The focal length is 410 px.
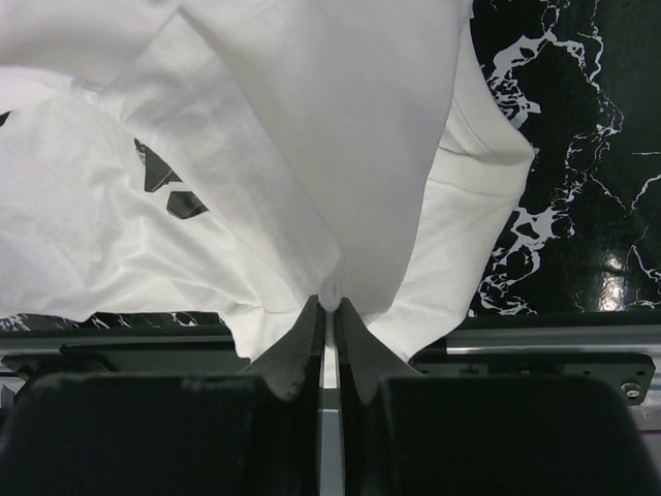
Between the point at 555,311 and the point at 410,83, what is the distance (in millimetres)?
231

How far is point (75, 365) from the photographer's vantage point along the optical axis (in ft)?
1.797

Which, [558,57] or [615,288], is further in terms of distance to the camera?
[615,288]

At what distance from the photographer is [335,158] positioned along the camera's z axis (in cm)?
20.2

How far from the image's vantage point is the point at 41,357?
1.840ft

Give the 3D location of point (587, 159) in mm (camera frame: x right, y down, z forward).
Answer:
(151, -55, 239)

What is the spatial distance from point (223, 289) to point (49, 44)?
0.715 ft

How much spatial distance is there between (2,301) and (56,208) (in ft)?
0.764

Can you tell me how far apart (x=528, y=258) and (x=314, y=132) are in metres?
0.190

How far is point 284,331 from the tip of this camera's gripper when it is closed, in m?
0.232

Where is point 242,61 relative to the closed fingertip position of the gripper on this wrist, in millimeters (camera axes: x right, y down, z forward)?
(-44, -115, 52)

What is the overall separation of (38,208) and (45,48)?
0.591 ft

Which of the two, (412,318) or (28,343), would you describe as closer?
(412,318)

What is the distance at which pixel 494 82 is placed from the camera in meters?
0.221

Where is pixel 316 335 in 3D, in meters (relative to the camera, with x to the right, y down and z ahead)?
(-0.005, 0.022, 0.105)

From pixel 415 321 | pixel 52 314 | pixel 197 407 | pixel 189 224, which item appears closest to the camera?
pixel 197 407

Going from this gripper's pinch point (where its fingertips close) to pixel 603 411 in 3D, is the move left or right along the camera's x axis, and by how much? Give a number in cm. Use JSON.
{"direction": "right", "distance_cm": 2.4}

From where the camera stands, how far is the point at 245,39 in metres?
0.200

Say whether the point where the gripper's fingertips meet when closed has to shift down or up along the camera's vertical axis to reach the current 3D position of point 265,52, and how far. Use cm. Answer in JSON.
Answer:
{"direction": "up", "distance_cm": 11.9}

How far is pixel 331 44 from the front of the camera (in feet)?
0.646

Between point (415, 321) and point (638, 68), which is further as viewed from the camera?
point (415, 321)

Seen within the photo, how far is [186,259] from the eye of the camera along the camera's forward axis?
35.6 cm

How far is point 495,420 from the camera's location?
0.032m

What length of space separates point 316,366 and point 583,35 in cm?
21.5

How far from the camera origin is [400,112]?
0.202 m

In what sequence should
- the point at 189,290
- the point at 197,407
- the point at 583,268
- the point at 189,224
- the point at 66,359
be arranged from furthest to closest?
the point at 66,359 > the point at 189,290 > the point at 189,224 > the point at 583,268 > the point at 197,407

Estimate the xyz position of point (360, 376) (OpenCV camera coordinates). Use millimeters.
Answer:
(5, 24, 78)
